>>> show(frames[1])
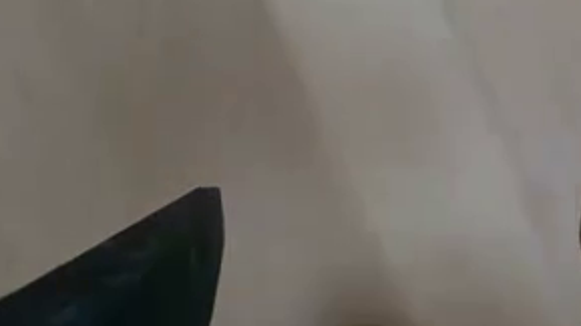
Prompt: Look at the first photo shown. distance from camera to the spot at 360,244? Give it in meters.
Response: 0.191 m

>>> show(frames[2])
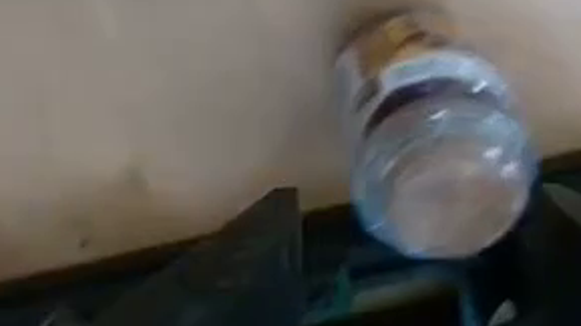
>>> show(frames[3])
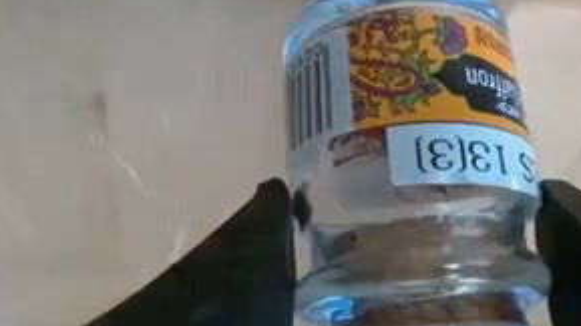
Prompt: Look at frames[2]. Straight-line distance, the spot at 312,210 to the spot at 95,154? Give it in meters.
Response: 0.066 m

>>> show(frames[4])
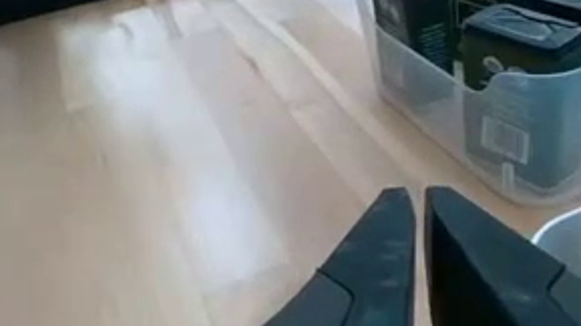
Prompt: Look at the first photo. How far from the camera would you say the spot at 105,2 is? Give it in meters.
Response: 0.178 m

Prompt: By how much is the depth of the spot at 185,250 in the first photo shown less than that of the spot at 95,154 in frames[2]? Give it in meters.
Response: 0.100 m

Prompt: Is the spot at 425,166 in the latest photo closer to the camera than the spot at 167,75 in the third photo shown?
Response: no

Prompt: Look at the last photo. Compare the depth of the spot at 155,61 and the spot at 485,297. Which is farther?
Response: the spot at 155,61

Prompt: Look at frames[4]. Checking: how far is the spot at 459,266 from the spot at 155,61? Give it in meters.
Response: 0.503 m

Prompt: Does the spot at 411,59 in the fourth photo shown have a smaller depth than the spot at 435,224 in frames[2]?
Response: no

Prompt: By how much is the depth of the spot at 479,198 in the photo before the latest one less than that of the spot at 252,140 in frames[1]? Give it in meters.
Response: 0.097 m

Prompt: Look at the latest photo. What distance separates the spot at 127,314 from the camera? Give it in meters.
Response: 0.317 m

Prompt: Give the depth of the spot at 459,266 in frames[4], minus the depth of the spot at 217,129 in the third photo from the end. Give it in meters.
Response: -0.106 m

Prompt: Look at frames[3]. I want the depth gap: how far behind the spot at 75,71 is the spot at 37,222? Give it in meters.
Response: 0.030 m

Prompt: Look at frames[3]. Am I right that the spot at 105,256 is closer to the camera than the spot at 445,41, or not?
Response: no

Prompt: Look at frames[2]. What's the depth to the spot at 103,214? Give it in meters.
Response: 0.202 m

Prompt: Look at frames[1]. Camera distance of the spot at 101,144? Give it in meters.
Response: 0.185 m

